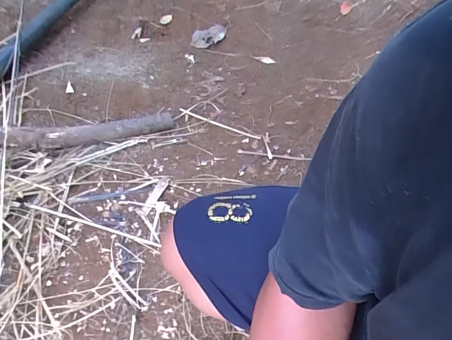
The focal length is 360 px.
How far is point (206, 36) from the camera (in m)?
1.24
